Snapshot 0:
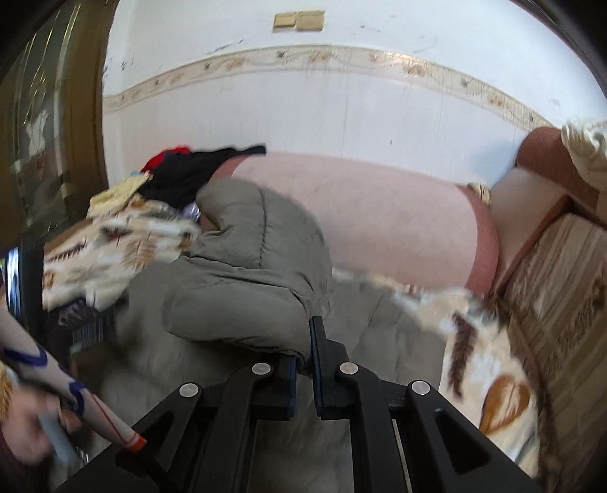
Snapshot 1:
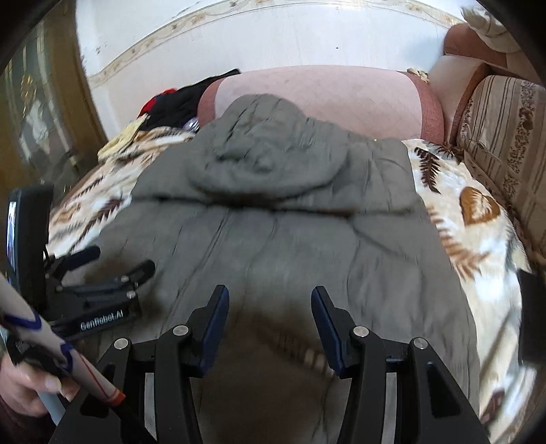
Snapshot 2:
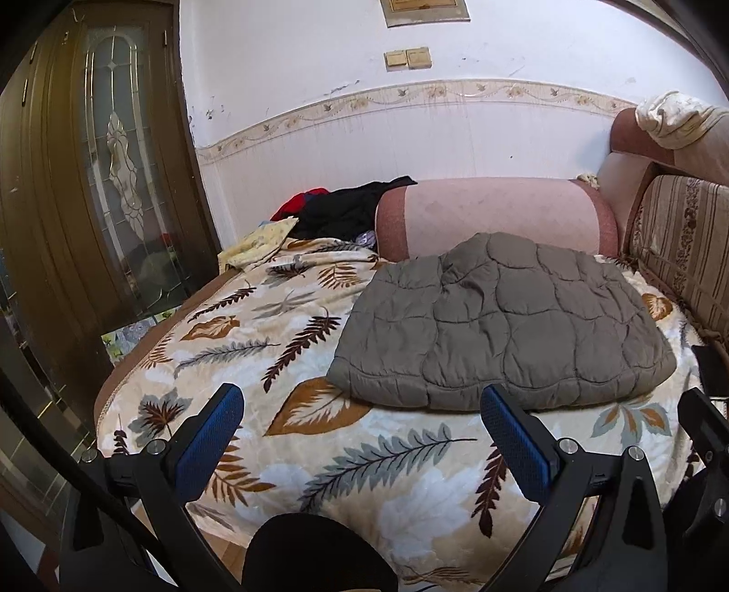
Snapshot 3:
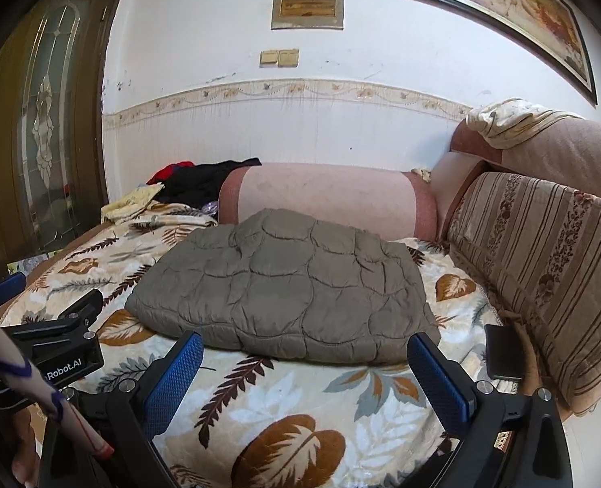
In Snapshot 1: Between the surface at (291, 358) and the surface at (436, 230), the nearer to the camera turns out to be the surface at (291, 358).
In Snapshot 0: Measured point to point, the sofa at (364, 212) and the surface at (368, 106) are 38.9 cm apart.
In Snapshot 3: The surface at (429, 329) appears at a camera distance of 31.9 cm.
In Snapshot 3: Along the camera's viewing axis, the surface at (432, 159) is 99.2 cm out.
